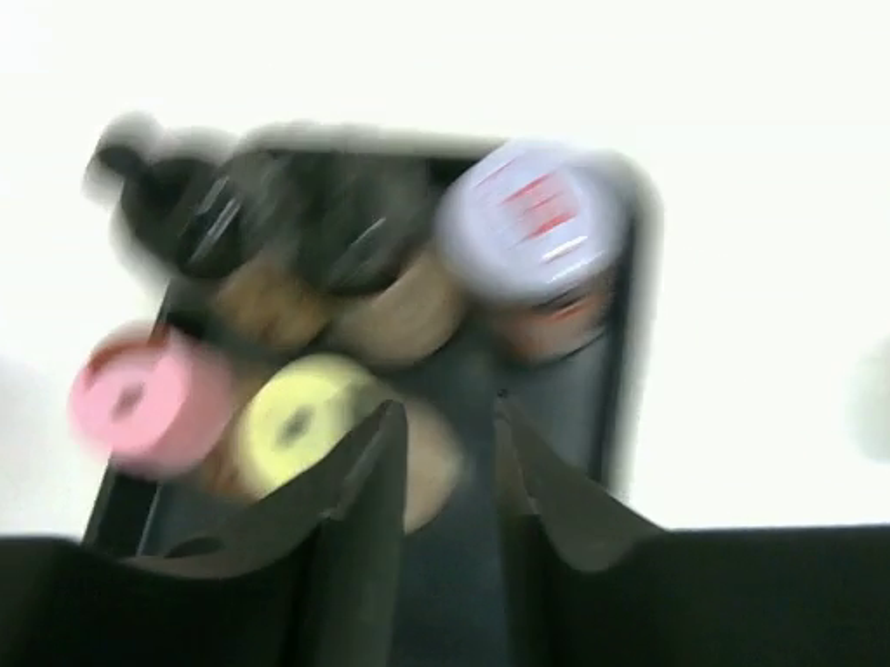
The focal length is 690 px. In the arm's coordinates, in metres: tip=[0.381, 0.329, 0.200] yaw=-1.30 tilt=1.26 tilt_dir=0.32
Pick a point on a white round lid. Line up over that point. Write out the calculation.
White round lid: pixel (529, 224)
Spot straight below the gripper: (530, 511)
Gap right in the image ≈ 0.014 m
Gap up in the image ≈ 0.091 m
Image right, in the arm's axes = (cos(yaw), sin(yaw)) = (cos(-1.30), sin(-1.30)) = (0.267, -0.964)
Image up, in the arm's axes = (-sin(yaw), cos(yaw)) = (0.964, 0.267)
Move = gap right × image right + gap up × image up = 0.014 × (0.267, -0.964) + 0.091 × (0.964, 0.267) = (0.091, 0.011) m
New position = tip + move = (0.381, 0.329) + (0.091, 0.011) = (0.472, 0.340) m
Distance to move = √(0.091² + 0.011²) = 0.092 m
Already lined up (within 0.02 m)? 0.092 ≥ 0.02, so no
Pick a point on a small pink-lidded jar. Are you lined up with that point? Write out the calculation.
Small pink-lidded jar: pixel (150, 398)
Spot straight below the gripper: (530, 511)
Gap right in the image ≈ -0.123 m
Gap up in the image ≈ 0.030 m
Image right, in the arm's axes = (cos(yaw), sin(yaw)) = (cos(-1.30), sin(-1.30)) = (0.267, -0.964)
Image up, in the arm's axes = (-sin(yaw), cos(yaw)) = (0.964, 0.267)
Move = gap right × image right + gap up × image up = -0.123 × (0.267, -0.964) + 0.030 × (0.964, 0.267) = (-0.004, 0.127) m
New position = tip + move = (0.381, 0.329) + (-0.004, 0.127) = (0.377, 0.456) m
Distance to move = √((-0.004)² + 0.127²) = 0.127 m
Lined up (within 0.02 m)? 0.127 ≥ 0.02, so no
